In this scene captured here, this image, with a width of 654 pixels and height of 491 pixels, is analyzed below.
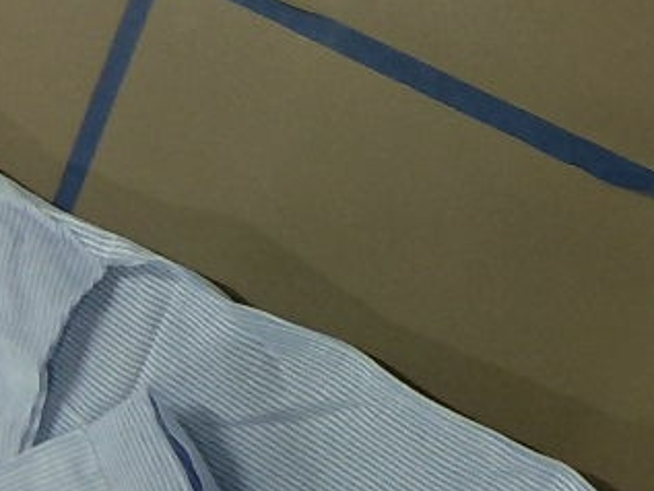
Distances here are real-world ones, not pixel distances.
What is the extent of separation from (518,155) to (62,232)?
6.96 inches

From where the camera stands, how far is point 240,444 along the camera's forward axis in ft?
1.167

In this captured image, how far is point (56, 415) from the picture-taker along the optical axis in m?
0.386

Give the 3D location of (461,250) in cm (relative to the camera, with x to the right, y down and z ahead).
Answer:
(4.5, 0.2, 32.1)

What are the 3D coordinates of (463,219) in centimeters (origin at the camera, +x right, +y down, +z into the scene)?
(4.6, -0.9, 32.1)

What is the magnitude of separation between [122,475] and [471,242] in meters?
0.157

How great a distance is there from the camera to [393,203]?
331mm

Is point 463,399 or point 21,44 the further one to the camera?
point 21,44

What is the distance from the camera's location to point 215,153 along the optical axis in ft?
1.182

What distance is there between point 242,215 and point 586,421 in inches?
5.66

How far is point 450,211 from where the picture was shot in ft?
1.058

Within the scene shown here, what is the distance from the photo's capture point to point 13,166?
40.2cm

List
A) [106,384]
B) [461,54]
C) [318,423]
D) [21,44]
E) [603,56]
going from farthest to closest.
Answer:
[21,44]
[106,384]
[318,423]
[461,54]
[603,56]

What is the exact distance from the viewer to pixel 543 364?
1.017 feet

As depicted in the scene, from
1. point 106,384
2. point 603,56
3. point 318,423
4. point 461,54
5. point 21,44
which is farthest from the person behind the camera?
point 21,44

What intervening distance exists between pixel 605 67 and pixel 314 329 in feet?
0.446

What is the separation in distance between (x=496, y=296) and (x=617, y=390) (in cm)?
5.1

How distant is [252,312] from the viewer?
1.125 ft

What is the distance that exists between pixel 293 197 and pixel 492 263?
0.077 meters

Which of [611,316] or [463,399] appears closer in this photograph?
[611,316]

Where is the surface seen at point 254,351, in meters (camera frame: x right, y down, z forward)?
(-0.025, 0.038, 0.349)

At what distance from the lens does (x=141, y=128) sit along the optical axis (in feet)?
1.227

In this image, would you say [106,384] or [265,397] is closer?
[265,397]
